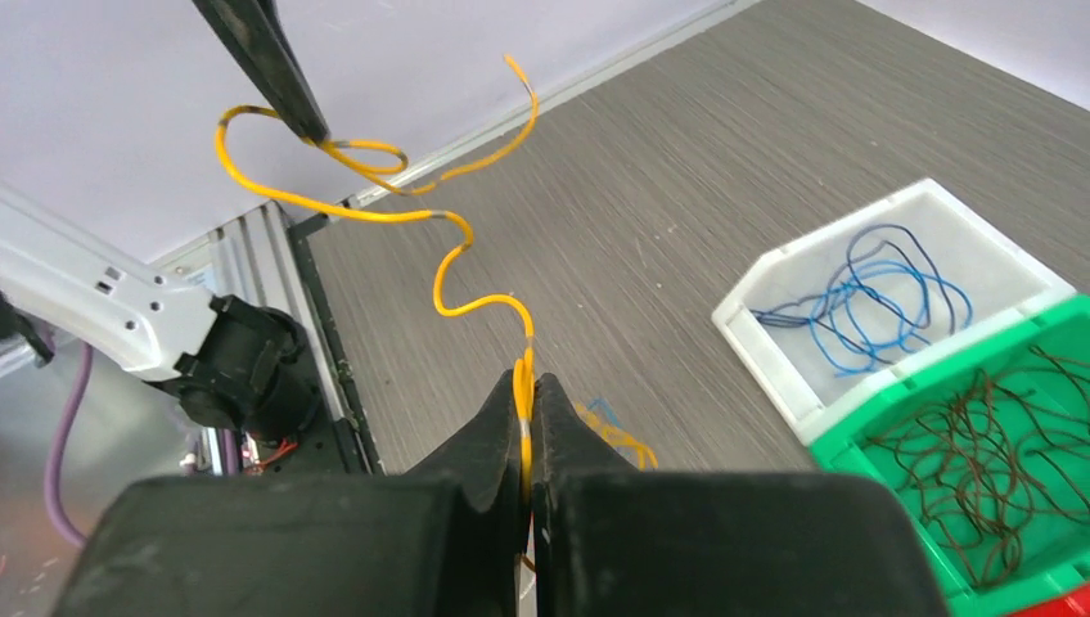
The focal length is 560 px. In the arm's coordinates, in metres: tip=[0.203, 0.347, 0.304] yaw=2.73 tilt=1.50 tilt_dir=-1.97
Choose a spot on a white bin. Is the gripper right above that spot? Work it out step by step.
White bin: pixel (1012, 288)
Going straight down, the gripper lands at: (620, 584)
Offset right in the picture ≈ 0.278 m
Offset up in the picture ≈ 0.153 m
Picture right, in the arm's axes = (cos(yaw), sin(yaw)) = (cos(2.73), sin(2.73)) = (-0.916, 0.400)
Picture up, in the arm's axes = (-sin(yaw), cos(yaw)) = (-0.400, -0.916)
Move = offset right × picture right + offset up × picture up = 0.278 × (-0.916, 0.400) + 0.153 × (-0.400, -0.916) = (-0.316, -0.029) m
Goal = tip + move = (0.203, 0.347) + (-0.316, -0.029) = (-0.113, 0.318) m
Distance to move = √((-0.316)² + (-0.029)²) = 0.317 m
Lined up (within 0.02 m)? 0.317 ≥ 0.02, so no
